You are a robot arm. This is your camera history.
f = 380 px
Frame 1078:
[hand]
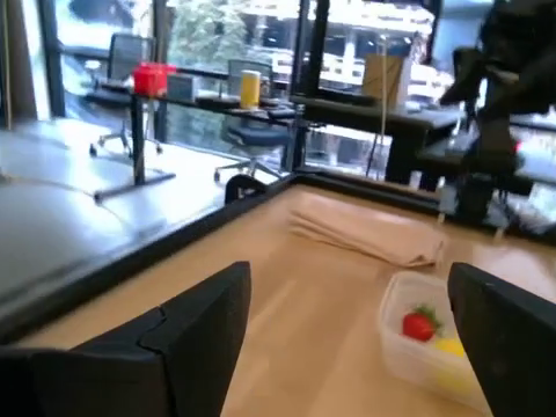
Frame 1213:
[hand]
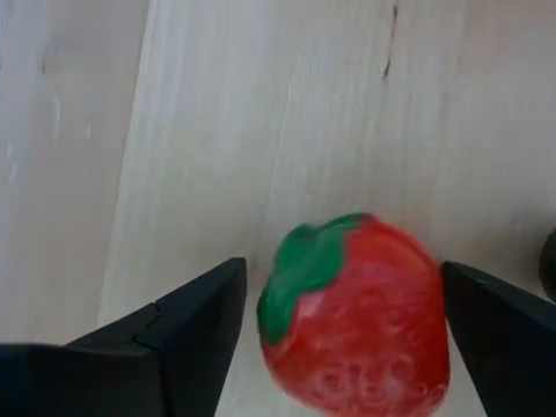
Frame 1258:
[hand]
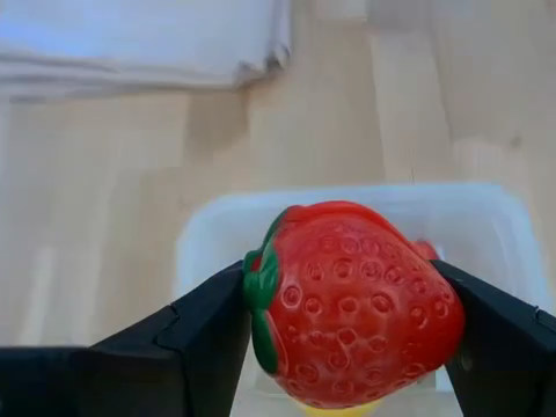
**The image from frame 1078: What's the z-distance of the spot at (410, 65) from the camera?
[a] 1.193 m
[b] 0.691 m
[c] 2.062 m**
[a] 1.193 m

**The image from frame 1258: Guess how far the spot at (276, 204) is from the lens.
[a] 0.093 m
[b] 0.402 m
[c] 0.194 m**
[c] 0.194 m

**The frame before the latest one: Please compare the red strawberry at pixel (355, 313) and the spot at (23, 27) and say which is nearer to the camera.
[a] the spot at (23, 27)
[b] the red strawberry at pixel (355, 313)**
[b] the red strawberry at pixel (355, 313)

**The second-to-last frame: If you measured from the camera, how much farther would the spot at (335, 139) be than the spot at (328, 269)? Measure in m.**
0.020 m.

